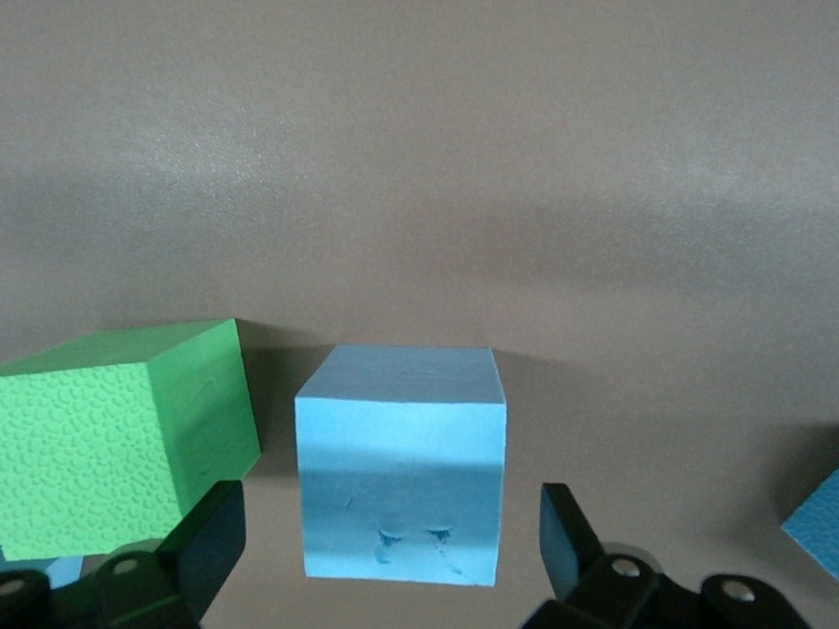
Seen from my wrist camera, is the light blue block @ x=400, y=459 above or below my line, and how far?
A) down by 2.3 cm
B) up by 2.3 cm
B) up by 2.3 cm
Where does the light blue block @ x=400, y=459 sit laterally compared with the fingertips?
Right by 0.4 cm.
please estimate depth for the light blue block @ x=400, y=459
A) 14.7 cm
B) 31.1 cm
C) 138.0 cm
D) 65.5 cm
A) 14.7 cm
